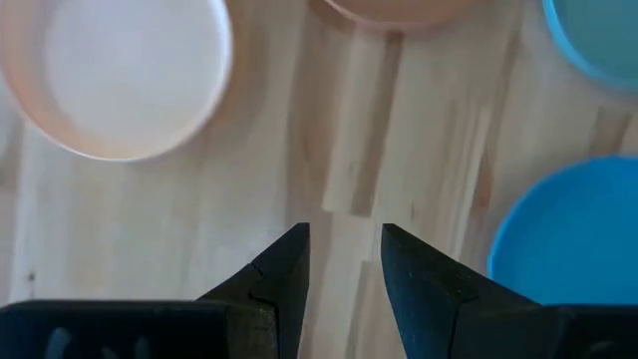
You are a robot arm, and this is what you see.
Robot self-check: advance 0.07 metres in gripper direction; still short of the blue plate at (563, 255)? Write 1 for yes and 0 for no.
1
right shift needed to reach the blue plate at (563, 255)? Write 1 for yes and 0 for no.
1
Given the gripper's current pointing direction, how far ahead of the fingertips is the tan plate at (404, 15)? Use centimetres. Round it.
20 centimetres.
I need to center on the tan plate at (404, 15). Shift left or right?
Right, as far as I can tell.
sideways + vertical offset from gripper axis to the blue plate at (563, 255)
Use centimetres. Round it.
You'd move 21 centimetres to the right and 11 centimetres down.
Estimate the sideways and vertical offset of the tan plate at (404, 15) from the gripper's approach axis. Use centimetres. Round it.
To center the tan plate at (404, 15) on the tool axis, the gripper moves 6 centimetres to the right and 9 centimetres up.
